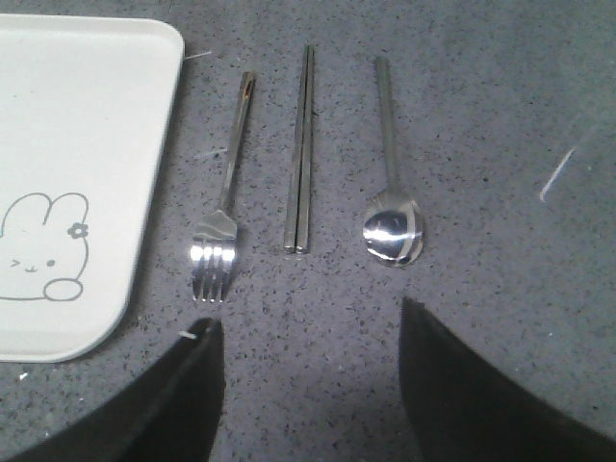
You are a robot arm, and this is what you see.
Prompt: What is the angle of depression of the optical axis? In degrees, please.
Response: 59 degrees

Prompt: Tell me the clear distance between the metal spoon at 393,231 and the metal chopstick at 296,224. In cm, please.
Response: 3 cm

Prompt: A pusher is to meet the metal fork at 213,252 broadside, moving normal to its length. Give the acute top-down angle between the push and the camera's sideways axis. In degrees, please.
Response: 2 degrees

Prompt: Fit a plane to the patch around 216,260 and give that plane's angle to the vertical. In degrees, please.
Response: 81 degrees

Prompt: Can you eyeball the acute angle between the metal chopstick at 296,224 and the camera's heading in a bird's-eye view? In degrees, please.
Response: 1 degree

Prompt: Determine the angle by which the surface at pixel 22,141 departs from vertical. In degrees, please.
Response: 90 degrees

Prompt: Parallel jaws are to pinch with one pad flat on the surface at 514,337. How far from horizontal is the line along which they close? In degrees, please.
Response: 90 degrees

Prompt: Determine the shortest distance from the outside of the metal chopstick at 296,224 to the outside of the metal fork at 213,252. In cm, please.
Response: 3 cm

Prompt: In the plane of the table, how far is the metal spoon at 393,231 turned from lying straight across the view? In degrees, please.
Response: 83 degrees

